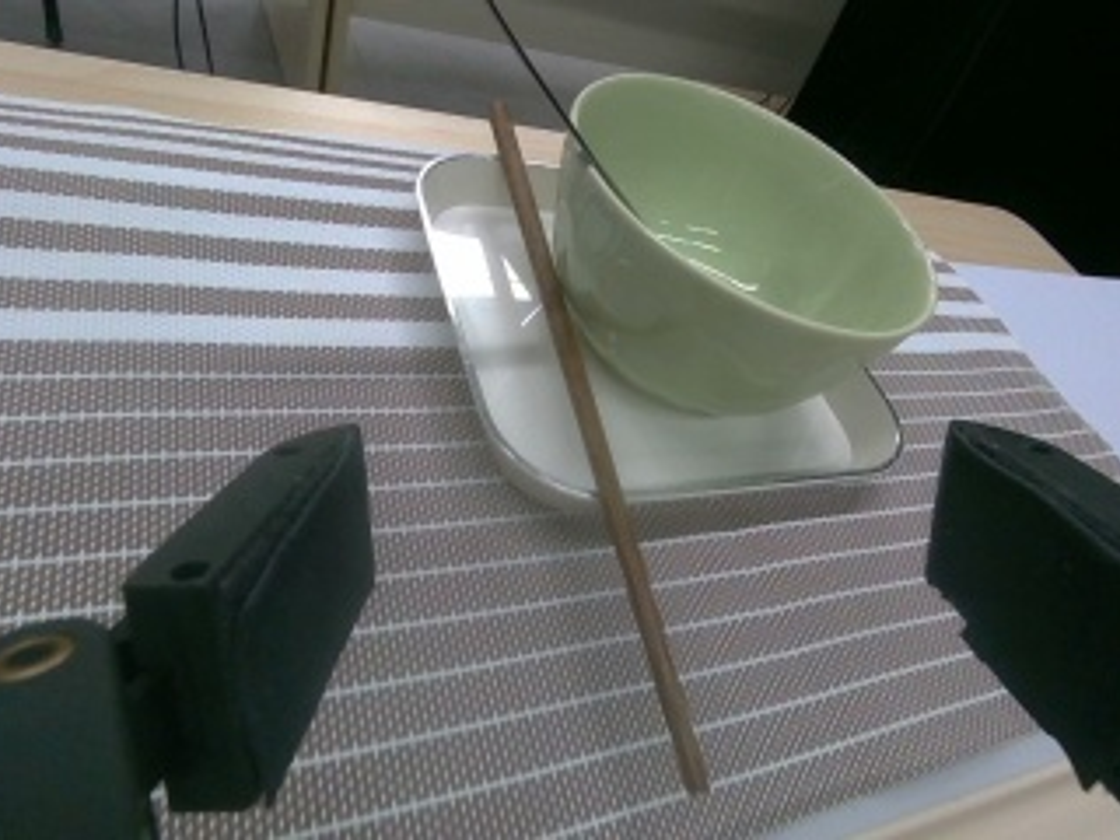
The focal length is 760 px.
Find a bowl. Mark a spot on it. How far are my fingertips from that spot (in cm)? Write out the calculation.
Where the fingertips would meet: pixel (643, 469), depth: about 11.4 cm
Bowl: pixel (750, 204), depth: about 27.6 cm
Ahead = object depth - fingertip depth = 27.6 - 11.4 = 16.2 cm
Right of the fingertips: about 5.3 cm
Down from the fingertips: about -8.6 cm
Total distance = sqrt(ahead^2 + right^2 + down^2) = sqrt(16.2^2 + 5.3^2 + (-8.6)^2) = 19.1 cm
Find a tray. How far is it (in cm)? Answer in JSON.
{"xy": [687, 453], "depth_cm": 23.8}
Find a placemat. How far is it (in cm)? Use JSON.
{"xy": [138, 285], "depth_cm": 21.0}
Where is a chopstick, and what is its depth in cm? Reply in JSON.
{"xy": [565, 337], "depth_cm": 22.1}
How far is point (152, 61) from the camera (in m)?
1.396
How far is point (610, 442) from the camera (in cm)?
23.0
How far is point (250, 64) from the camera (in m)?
1.509
